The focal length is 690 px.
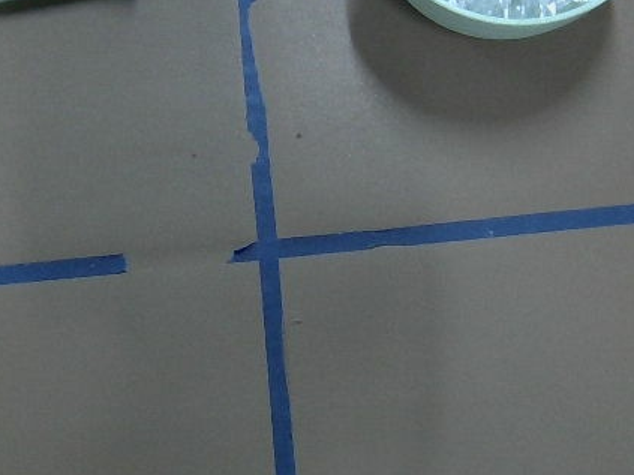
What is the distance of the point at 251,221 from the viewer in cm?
35.0

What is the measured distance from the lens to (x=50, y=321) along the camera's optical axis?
13.46 inches

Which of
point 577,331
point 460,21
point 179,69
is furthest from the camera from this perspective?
point 179,69

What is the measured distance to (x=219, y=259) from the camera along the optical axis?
13.64 inches

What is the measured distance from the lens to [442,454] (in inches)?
13.02

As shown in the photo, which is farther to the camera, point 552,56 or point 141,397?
point 552,56

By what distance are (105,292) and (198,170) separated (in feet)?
0.25

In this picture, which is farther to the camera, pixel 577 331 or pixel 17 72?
pixel 17 72

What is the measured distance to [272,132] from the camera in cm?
35.7

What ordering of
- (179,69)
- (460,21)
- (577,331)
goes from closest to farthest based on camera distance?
(460,21) → (577,331) → (179,69)

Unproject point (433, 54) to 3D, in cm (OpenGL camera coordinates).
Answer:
(6.0, 9.4, -36.3)

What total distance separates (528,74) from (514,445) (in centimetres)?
18.7

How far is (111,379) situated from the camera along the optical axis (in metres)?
0.34

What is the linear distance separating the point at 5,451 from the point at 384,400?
0.614 ft

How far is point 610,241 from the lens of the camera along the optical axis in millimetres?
347

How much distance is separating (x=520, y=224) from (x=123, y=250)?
0.20 metres

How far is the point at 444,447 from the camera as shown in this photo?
33.1 centimetres

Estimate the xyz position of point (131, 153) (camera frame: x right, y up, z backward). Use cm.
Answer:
(-9.5, 4.3, -35.5)

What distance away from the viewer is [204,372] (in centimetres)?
33.7

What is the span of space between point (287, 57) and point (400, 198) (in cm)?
9.4

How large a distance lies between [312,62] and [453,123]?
79 millimetres

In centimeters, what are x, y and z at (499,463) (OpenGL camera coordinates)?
(8.8, -10.9, -33.0)

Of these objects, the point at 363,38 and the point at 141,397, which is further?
the point at 363,38
